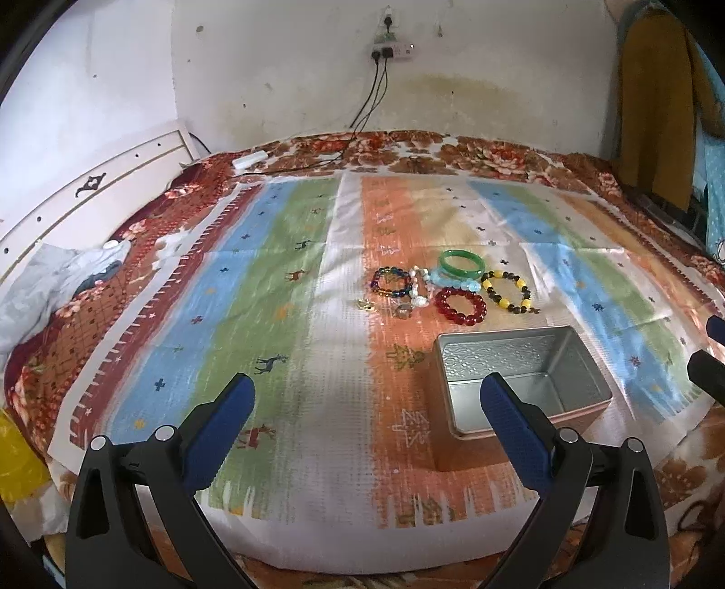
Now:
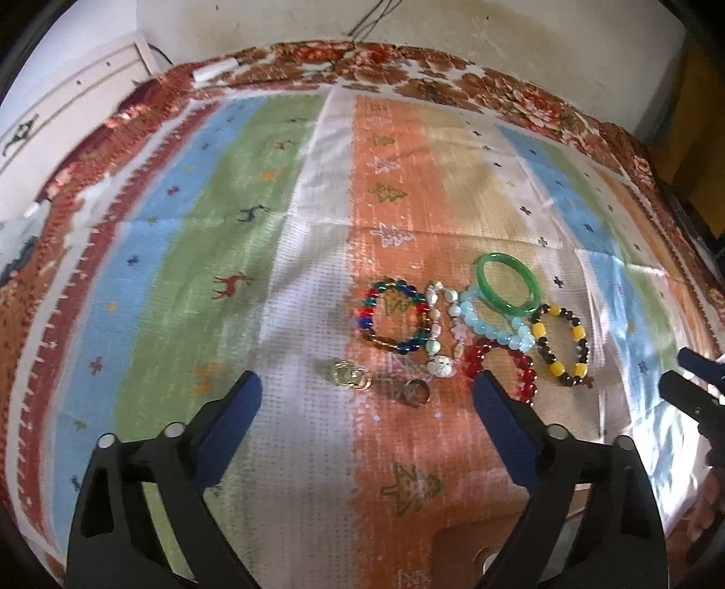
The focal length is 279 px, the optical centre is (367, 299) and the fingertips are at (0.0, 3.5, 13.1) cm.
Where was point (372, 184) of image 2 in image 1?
[375, 227]
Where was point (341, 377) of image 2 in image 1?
[361, 306]
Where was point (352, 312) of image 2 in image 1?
[366, 282]
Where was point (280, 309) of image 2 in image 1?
[326, 281]
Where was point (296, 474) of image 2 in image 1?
[335, 347]
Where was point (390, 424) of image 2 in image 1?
[390, 327]
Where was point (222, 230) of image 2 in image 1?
[286, 253]
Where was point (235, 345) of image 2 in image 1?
[301, 296]
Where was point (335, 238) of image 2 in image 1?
[355, 253]
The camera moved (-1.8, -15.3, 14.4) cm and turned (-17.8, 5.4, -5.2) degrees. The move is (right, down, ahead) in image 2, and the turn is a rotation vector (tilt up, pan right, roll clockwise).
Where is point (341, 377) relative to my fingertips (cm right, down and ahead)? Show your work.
In image 1: (361, 306)
Lens distortion: small
With the camera's turn undone = (361, 306) rotated by (17.8, -5.4, 5.2) degrees = (337, 215)
Parallax in y = 215 - 377 = -162 px
Pixels from centre = 215 - 299 = -84 px
Depth = (focal length * move down - pixels from centre * move ahead) / parallax = (279 * (-15.3) - (-84) * 14.4) / (-162) = (-4268.7 - (-1209.6)) / (-162) = -3059.1 / (-162) = 18.9 cm
Right of the camera = (x - centre x) * depth / focal length = (341 - 367) * 18.9 / 279 = -1.8 cm
Down from the camera = (y - centre y) * depth / focal length = (377 - 299) * 18.9 / 279 = 5.3 cm
From the fingertips = (right, down, depth) - fingertips = (-1.8, 5.3, 18.9) - (0.0, 3.5, 13.1) = (-1.8, 1.8, 5.8) cm
Between the fingers? no
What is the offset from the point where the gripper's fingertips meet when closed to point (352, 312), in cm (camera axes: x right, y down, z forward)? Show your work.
In image 1: (366, 282)
Lens distortion: small
With the camera's turn undone = (366, 282) rotated by (17.8, -5.4, 5.2) degrees = (344, 189)
Parallax in y = 189 - 312 = -123 px
Pixels from centre = 189 - 299 = -110 px
Depth = (focal length * move down - pixels from centre * move ahead) / parallax = (279 * (-15.3) - (-110) * 14.4) / (-123) = (-4268.7 - (-1584)) / (-123) = -2684.7 / (-123) = 21.8 cm
Right of the camera = (x - centre x) * depth / focal length = (352 - 367) * 21.8 / 279 = -1.2 cm
Down from the camera = (y - centre y) * depth / focal length = (312 - 299) * 21.8 / 279 = 1.0 cm
From the fingertips = (right, down, depth) - fingertips = (-1.2, 1.0, 21.8) - (0.0, 3.5, 13.1) = (-1.2, -2.5, 8.7) cm
Between the fingers? no
